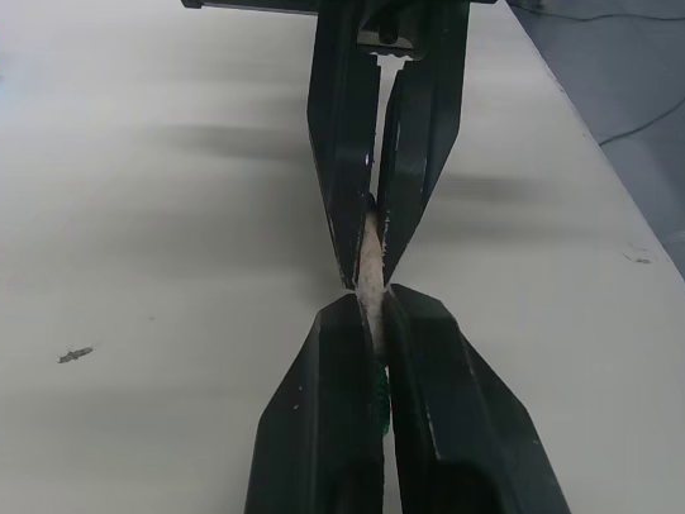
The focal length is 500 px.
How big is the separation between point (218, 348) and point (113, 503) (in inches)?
1.52

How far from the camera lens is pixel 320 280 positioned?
0.426 ft

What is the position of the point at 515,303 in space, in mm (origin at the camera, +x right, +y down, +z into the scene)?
(47, 12, 134)

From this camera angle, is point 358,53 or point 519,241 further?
point 519,241

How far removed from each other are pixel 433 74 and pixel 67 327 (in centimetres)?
10.9

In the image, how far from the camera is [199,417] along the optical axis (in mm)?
108

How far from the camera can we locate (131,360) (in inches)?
4.58

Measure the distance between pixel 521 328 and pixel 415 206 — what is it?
0.146ft

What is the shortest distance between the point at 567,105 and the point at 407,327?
0.566 feet

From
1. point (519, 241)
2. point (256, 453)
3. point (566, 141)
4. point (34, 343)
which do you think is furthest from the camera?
point (566, 141)

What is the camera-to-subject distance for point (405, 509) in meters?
0.072

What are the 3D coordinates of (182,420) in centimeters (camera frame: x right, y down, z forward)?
(-3.5, 3.6, 10.7)

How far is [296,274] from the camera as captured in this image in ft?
0.432

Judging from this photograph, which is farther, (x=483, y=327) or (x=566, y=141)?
(x=566, y=141)

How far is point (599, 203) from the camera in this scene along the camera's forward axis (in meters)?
0.169

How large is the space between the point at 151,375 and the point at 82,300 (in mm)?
31

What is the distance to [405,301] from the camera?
0.089 m

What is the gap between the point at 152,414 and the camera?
0.108 m

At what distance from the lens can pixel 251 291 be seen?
12.9 centimetres

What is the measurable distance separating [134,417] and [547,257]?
0.392 ft

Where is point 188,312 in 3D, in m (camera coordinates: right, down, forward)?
(-0.039, 0.014, 0.126)

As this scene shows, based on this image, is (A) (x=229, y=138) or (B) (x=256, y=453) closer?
(B) (x=256, y=453)

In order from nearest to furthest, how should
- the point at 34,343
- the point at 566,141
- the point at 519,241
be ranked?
the point at 34,343, the point at 519,241, the point at 566,141
